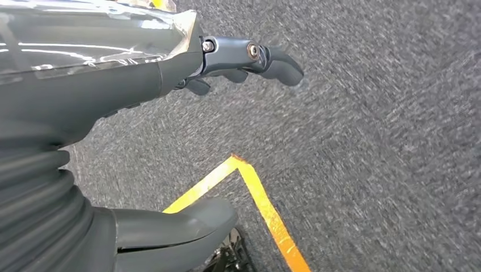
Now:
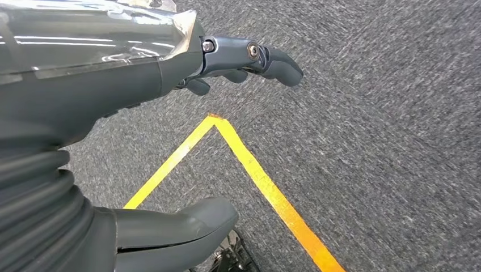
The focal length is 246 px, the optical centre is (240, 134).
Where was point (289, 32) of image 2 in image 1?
[333, 80]
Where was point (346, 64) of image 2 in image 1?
[395, 130]
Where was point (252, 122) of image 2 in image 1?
[280, 175]
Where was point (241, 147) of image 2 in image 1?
[264, 200]
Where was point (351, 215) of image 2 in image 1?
out of view
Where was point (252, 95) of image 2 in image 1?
[282, 144]
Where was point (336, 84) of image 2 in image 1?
[381, 151]
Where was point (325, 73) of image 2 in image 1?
[370, 136]
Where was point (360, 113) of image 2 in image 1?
[404, 191]
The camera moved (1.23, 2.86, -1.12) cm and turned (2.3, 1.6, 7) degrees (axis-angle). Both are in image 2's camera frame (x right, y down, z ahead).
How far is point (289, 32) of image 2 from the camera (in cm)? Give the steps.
Same point in image 1: (333, 80)
Lens distortion: small
With the camera's turn undone = (333, 80) rotated by (-2.3, -1.6, -7) degrees = (318, 80)
Disparity in y = 80 − 32 = 48 px
Pixels from centre = 80 − 134 = -54 px
Depth = (focal length × move down − pixels from centre × move ahead) ÷ disparity = (246 × 2.86 − (-54) × (-1.12)) ÷ 48 = (703.56 − 60.48) ÷ 48 = 643.08 ÷ 48 = 13.4 cm
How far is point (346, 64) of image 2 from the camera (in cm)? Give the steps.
Same point in image 1: (395, 130)
Lens distortion: small
With the camera's turn undone = (395, 130) rotated by (-2.3, -1.6, -7) degrees = (384, 122)
Disparity in y = 122 − 64 = 58 px
Pixels from centre = 122 − 134 = -12 px
Depth = (focal length × move down − pixels from centre × move ahead) ÷ disparity = (246 × 2.86 − (-12) × (-1.12)) ÷ 58 = (703.56 − 13.44) ÷ 58 = 690.12 ÷ 58 = 11.9 cm
